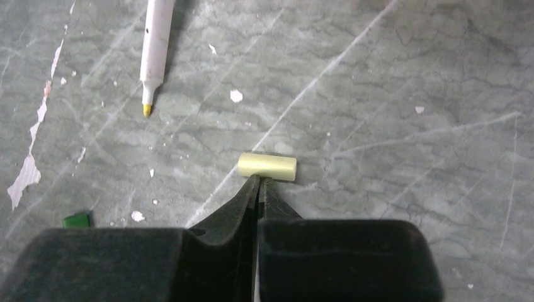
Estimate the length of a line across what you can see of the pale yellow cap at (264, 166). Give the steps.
Actual span ~ 3.2 cm
Opposite edges: (237, 163), (296, 170)
Span in the image = sqrt((296 - 237)**2 + (170 - 163)**2) = 59 px
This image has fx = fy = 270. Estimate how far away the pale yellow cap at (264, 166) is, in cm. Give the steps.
Distance = focal length * actual span / span in the image = 270 * 3.2 / 59 = 14.6 cm
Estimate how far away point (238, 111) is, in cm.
15.4
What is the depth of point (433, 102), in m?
0.140
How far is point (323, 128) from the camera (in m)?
0.148
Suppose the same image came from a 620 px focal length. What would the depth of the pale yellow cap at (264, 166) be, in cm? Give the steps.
Distance = focal length * actual span / span in the image = 620 * 3.2 / 59 = 33.6 cm
